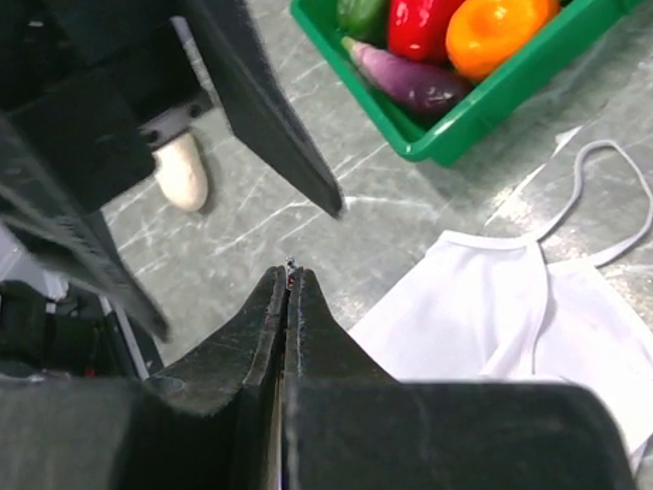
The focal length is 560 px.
the spot at (299,68) → the spot at (296,206) length (mm) ... 162
the spot at (422,268) ↔ the spot at (485,283) distance (mm) ... 51
camera proximity the spot at (296,206) vs the spot at (650,31) ... spot at (650,31)
distance from camera to the spot at (422,268) (mm) ... 439
the spot at (650,357) distance from lens (mm) ... 340
Euclidean the spot at (650,357)–the spot at (286,203) (mm) ... 332
closest to lens, the spot at (299,68) or the spot at (485,283) ... spot at (485,283)
sensor-to-spot at (286,203) distance (mm) ... 551
